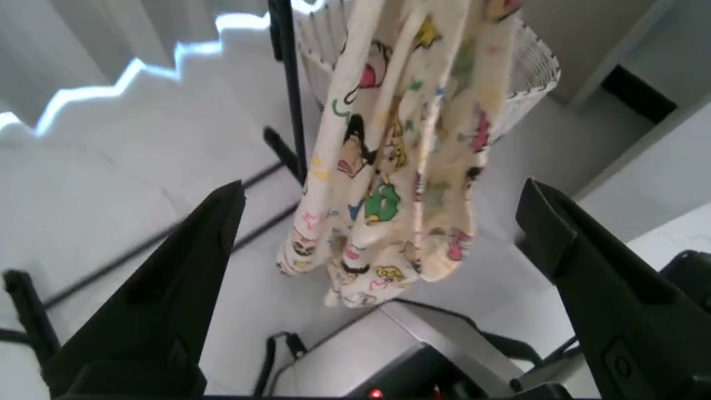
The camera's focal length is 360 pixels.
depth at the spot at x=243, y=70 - 1266 mm
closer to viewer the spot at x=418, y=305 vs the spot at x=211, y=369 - the spot at x=418, y=305
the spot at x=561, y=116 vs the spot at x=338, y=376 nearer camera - the spot at x=338, y=376
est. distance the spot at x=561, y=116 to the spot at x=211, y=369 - 1377 mm
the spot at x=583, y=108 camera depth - 1327 mm
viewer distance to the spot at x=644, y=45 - 1186 mm
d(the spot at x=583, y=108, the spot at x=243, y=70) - 1253 mm
